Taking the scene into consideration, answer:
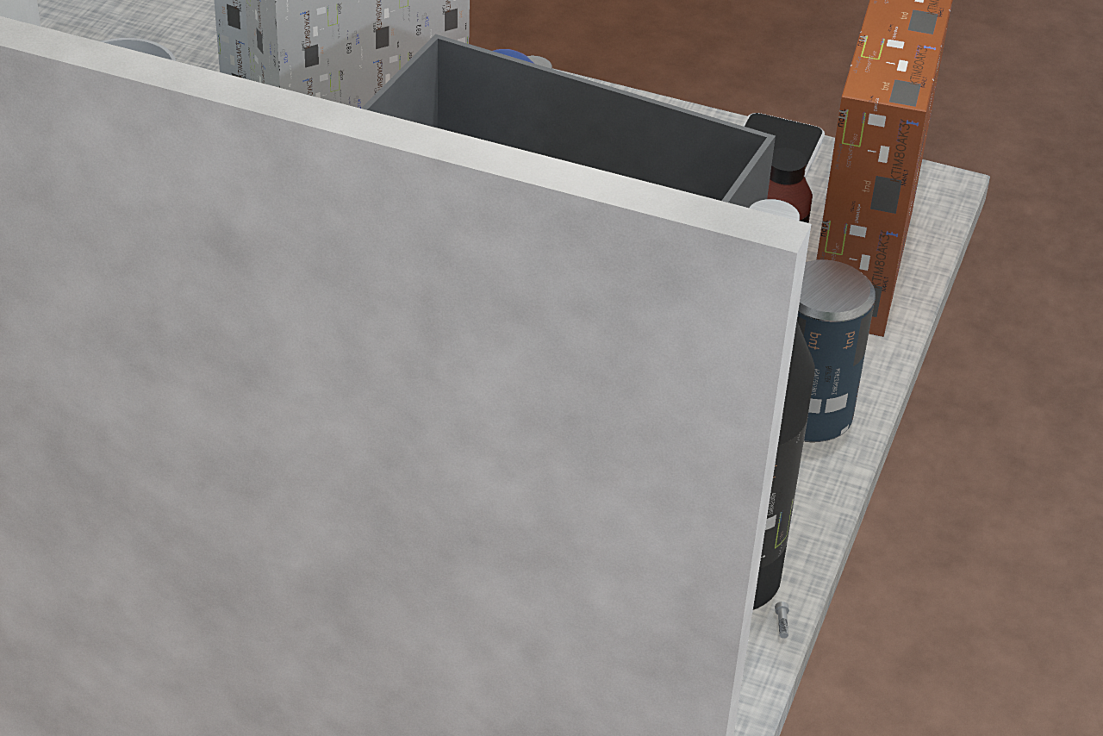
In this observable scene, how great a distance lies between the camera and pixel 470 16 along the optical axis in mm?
3305

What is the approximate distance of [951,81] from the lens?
3.219 metres

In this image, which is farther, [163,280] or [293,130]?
[163,280]

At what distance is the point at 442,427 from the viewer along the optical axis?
94.0cm

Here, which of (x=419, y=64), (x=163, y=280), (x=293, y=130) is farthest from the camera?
(x=419, y=64)

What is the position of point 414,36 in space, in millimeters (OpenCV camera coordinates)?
(-106, -257, 1626)

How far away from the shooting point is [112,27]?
6.198 ft

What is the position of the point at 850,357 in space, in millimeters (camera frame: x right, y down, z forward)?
(208, -7, 1461)

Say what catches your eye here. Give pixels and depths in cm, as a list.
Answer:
- box [882,141]: 149.3 cm

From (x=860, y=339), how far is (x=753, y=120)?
0.399 meters

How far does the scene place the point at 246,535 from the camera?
3.410 feet

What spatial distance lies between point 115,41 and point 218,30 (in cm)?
8.5

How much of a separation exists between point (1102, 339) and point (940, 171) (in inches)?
42.57

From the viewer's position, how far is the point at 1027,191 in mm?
3011

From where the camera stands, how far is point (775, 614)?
1.387 m

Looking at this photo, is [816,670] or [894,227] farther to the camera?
[816,670]

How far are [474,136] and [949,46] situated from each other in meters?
1.920

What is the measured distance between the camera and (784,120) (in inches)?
71.08
